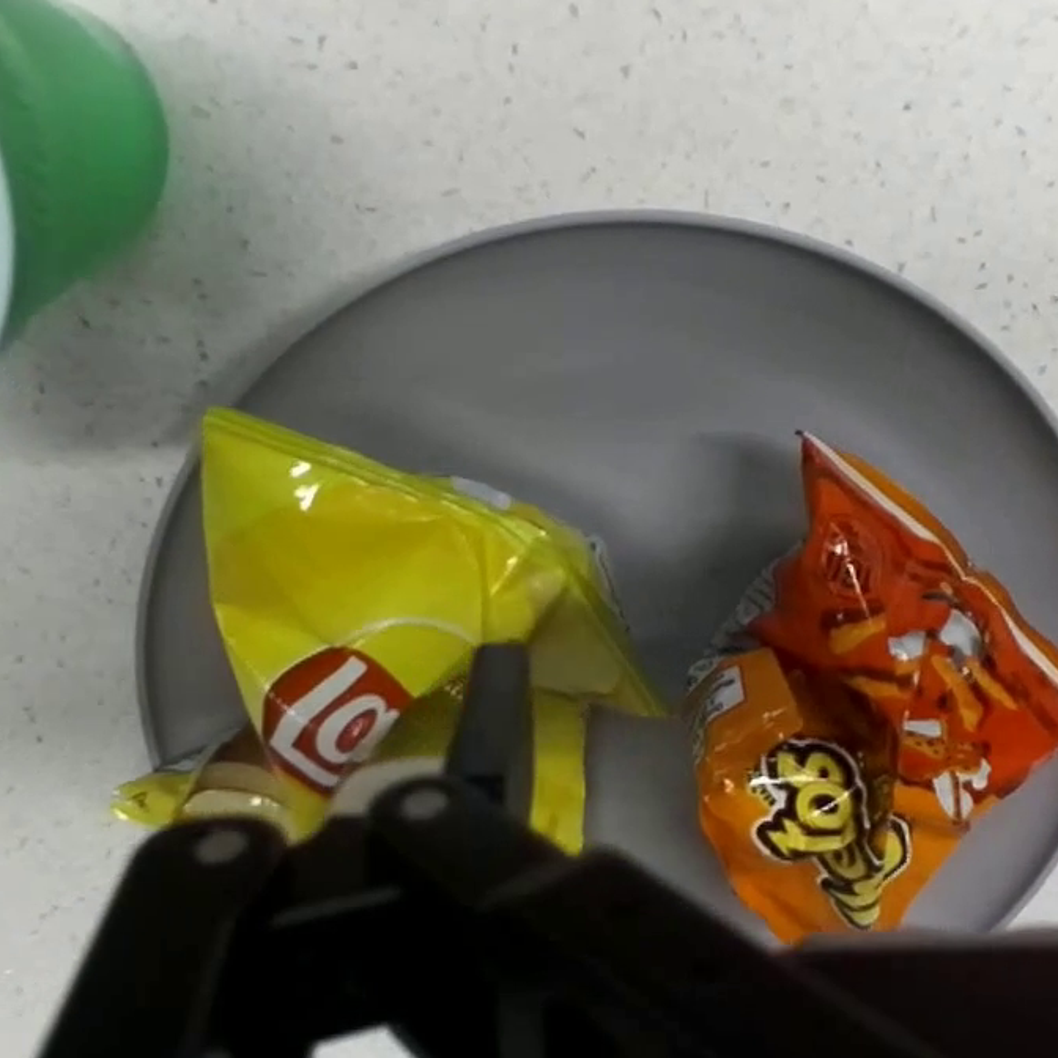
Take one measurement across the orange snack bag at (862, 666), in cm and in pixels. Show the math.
Real span ≈ 9.1 cm
Endpoints: (701, 831), (968, 559)
Apparent span = √((968 - 701)² + (831 - 559)²) = 381 px
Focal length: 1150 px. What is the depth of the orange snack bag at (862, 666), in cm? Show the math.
Distance = focal length × real span / apparent span = 1150 × 9.1 / 381 = 27.5 cm
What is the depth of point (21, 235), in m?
0.166
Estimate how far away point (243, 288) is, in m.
0.283
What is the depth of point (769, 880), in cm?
28.5
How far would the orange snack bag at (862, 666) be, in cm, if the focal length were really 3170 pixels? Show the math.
Distance = focal length × real span / apparent span = 3170 × 9.1 / 381 = 75.7 cm
